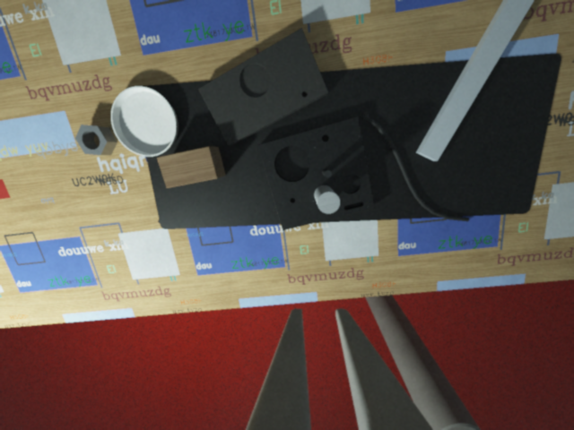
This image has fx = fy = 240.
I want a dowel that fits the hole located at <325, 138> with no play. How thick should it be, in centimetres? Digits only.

1

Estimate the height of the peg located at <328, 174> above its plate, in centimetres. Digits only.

3

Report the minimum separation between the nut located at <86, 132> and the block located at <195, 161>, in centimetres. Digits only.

8

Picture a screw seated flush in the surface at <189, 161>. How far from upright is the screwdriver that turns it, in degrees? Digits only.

0

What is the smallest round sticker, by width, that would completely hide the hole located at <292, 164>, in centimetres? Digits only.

5

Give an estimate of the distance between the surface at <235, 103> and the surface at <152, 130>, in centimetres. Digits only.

13

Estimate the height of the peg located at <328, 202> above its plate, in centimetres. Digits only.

6

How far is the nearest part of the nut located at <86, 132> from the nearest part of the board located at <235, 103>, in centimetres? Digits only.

15

